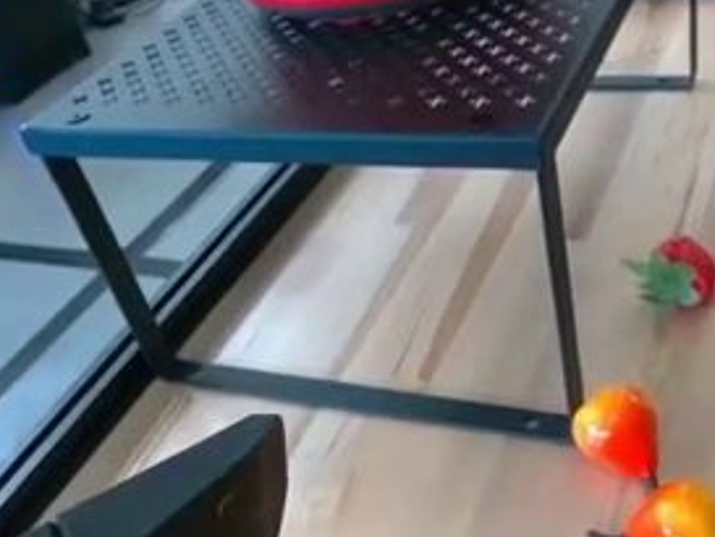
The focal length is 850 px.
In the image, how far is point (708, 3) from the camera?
24.74 inches

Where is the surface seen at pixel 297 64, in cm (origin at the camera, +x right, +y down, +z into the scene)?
(-2.2, -8.0, 34.9)

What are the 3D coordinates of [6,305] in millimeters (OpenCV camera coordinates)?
(-838, 95, 2191)

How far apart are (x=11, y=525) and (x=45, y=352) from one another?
1.694 metres

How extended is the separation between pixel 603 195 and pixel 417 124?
21.7cm

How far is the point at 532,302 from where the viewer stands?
406 mm

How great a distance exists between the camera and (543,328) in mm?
390

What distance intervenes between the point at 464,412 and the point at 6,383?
1.761 metres

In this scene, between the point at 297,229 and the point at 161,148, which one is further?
the point at 297,229

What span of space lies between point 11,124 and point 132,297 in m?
2.988

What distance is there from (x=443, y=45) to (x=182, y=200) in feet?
7.046

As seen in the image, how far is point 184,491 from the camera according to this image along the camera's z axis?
0.084m

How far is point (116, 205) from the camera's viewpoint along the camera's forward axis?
2.477 metres

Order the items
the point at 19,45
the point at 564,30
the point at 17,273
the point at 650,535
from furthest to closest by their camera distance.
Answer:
the point at 19,45
the point at 17,273
the point at 564,30
the point at 650,535

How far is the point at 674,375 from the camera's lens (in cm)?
34.2

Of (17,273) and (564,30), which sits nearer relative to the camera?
(564,30)

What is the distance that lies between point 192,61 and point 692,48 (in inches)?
12.92

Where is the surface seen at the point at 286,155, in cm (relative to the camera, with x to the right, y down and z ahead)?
(-2.3, -3.9, 30.5)

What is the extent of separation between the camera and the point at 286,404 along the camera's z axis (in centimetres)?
39.3

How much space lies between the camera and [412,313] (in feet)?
1.386

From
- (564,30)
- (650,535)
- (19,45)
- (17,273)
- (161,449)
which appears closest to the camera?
(650,535)

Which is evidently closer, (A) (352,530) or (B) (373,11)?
(A) (352,530)

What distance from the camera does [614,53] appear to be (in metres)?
0.595
